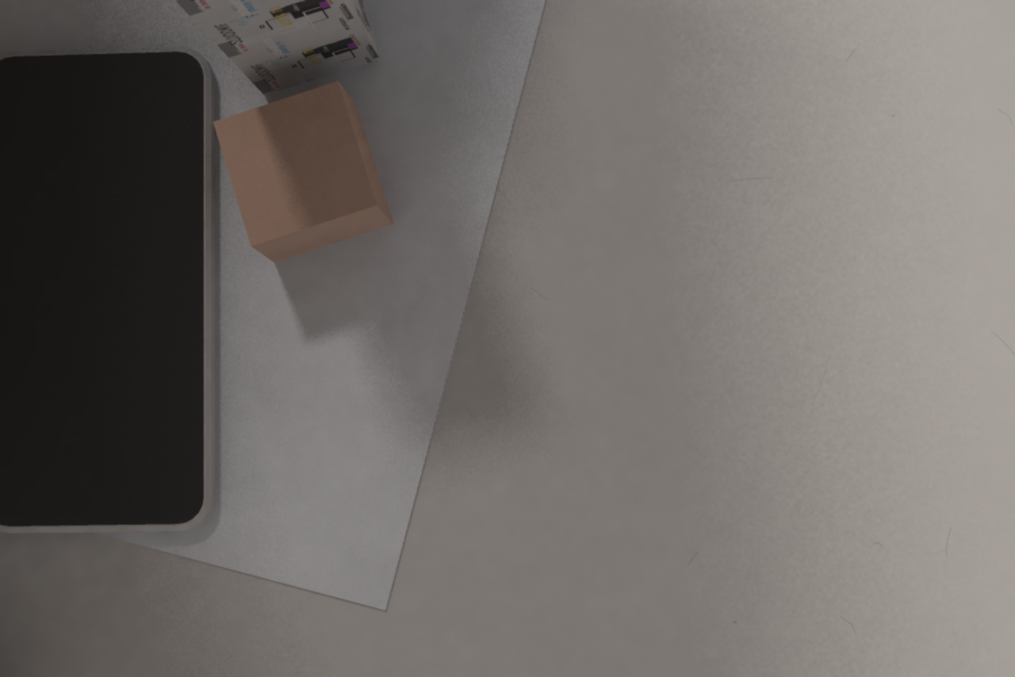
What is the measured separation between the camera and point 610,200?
2.380 feet

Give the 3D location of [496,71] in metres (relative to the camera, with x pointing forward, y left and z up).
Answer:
(0.731, 0.003, 0.081)

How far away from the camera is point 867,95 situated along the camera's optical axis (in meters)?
0.722

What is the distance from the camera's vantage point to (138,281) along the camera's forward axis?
28.56 inches

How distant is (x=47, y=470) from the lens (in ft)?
2.369

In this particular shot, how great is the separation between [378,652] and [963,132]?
9.20 inches

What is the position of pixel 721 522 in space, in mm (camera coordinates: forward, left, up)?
(714, -63, -54)

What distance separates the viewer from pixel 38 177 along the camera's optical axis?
731 mm

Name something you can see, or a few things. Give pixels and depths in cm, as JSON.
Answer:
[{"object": "block", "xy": [303, 172], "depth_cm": 69.4}]

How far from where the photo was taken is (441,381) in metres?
0.723

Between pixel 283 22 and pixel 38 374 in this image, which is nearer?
pixel 283 22

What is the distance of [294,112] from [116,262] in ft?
0.253

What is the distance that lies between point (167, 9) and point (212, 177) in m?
0.056

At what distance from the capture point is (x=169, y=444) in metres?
0.720

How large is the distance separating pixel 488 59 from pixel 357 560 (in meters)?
0.157

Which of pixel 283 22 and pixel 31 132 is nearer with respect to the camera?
pixel 283 22

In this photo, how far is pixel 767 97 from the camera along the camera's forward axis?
2.377 feet
